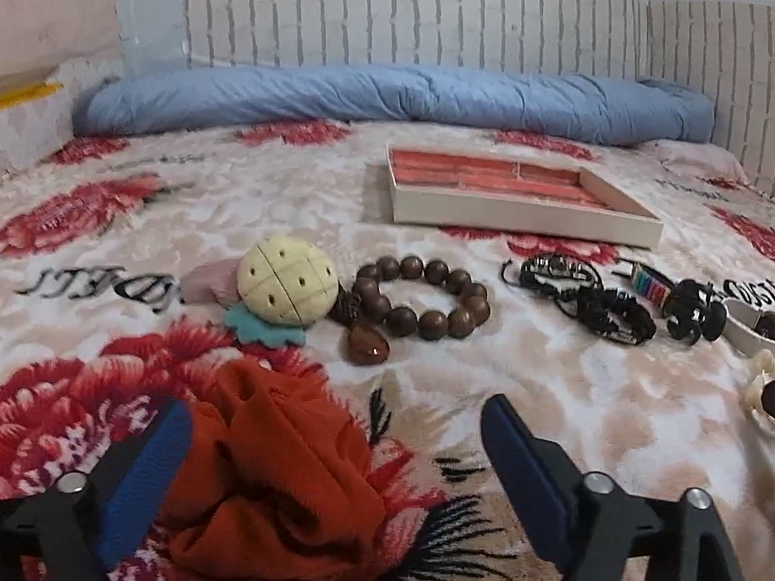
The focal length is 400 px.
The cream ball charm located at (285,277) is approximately 6.1 centimeters in width.
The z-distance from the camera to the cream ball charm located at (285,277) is 23.1 centimeters.
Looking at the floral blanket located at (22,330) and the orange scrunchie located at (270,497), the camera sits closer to the orange scrunchie.
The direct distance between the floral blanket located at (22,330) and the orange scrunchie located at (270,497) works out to 25.9 centimeters.
